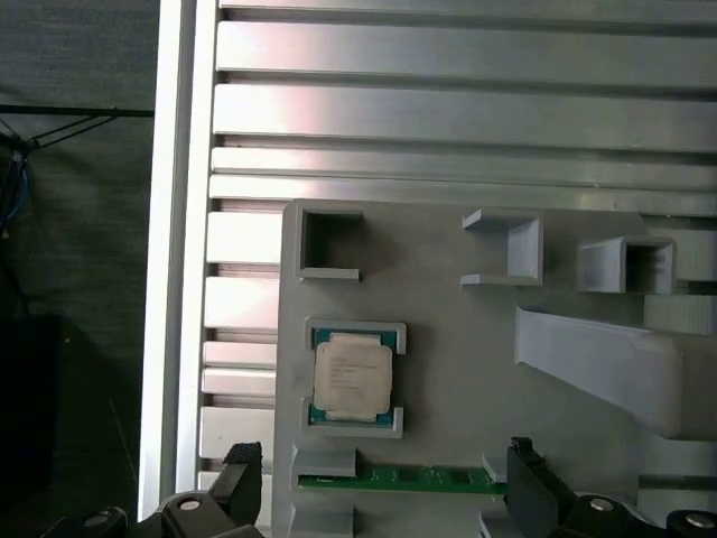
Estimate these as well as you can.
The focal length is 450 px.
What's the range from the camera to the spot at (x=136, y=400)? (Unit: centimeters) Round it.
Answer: about 112 centimeters
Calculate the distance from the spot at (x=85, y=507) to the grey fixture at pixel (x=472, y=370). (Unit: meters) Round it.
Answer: about 1.26 meters
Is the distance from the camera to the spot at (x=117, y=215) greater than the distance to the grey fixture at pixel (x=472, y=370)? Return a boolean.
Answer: true
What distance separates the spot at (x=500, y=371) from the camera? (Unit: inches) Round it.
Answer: about 10 inches
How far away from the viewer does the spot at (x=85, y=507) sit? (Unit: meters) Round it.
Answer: about 1.12 meters
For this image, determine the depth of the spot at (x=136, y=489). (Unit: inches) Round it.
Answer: about 44 inches
